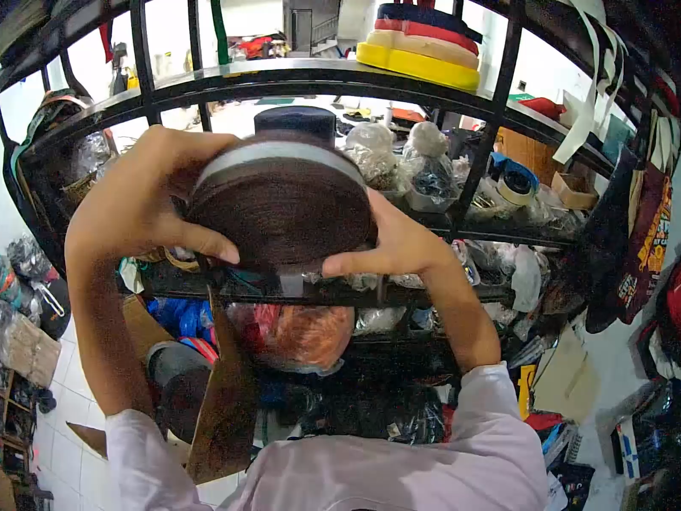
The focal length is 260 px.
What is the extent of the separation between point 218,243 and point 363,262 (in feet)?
0.391

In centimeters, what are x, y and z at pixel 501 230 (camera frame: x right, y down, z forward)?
(39.1, -6.4, 54.7)

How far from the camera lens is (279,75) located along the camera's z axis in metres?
0.469

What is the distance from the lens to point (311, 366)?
76.9 cm

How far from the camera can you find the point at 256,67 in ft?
1.444

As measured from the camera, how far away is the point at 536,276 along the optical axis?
2.091 ft

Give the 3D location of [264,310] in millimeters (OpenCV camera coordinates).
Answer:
(-211, 154, 703)

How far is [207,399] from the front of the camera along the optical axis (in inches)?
26.62

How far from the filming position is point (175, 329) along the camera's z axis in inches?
25.82

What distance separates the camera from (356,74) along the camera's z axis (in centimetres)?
42.5

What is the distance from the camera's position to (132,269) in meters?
0.626

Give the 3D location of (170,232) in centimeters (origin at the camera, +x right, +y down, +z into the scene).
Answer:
(-10.7, -1.6, 14.2)

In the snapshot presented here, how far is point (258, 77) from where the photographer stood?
18.10 inches
